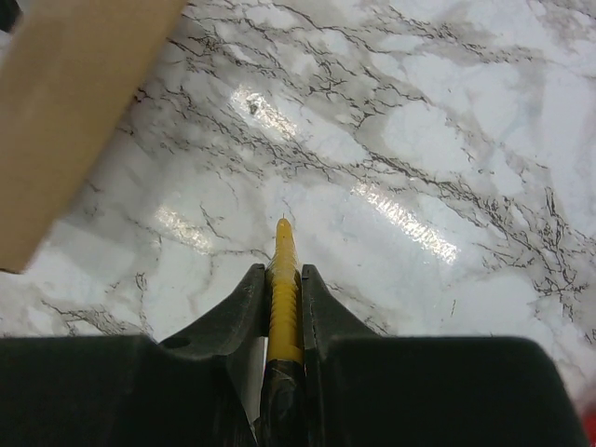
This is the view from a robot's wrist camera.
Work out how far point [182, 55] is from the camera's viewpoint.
26 cm.
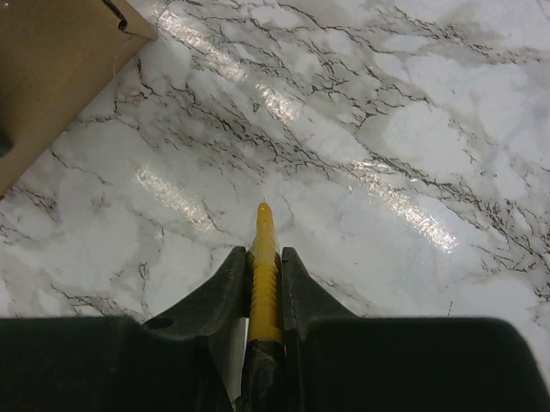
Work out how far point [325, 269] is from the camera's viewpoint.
26 cm.
